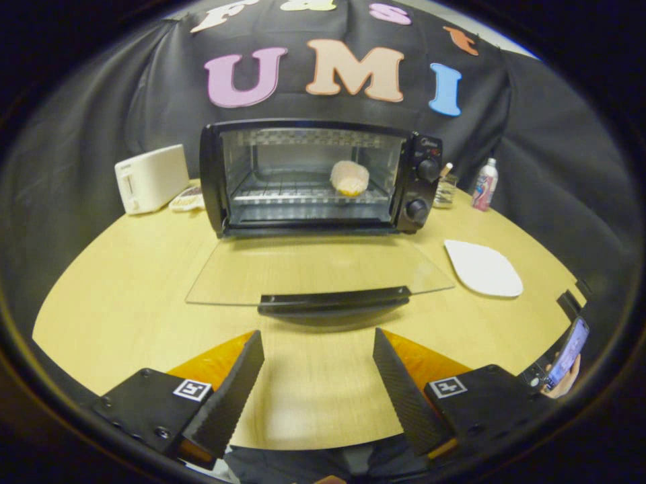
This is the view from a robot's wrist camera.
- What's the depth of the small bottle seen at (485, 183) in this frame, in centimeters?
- approx. 50.6 cm
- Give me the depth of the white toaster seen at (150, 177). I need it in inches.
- approx. 14.7 in
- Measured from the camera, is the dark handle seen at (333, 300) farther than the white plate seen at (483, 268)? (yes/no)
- no
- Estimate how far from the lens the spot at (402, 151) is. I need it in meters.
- approx. 0.278 m
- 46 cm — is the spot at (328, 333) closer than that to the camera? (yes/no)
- yes
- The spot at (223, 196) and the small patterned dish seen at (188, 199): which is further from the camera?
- the small patterned dish seen at (188, 199)
